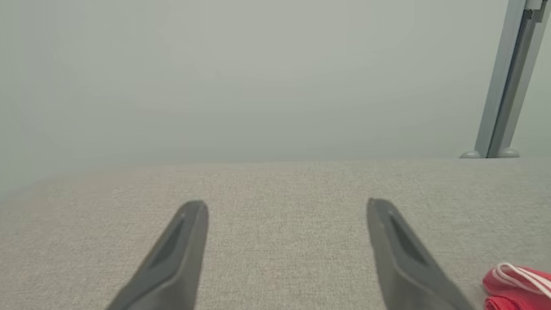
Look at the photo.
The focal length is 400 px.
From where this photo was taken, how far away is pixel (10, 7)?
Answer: Approximately 60.2 cm.
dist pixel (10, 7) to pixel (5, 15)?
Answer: Roughly 1.4 cm.
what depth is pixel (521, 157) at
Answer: Depth: 74.7 cm.
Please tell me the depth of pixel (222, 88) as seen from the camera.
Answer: The camera is 66.9 cm from pixel (222, 88).
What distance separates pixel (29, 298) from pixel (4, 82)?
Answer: They're about 51.1 cm apart.
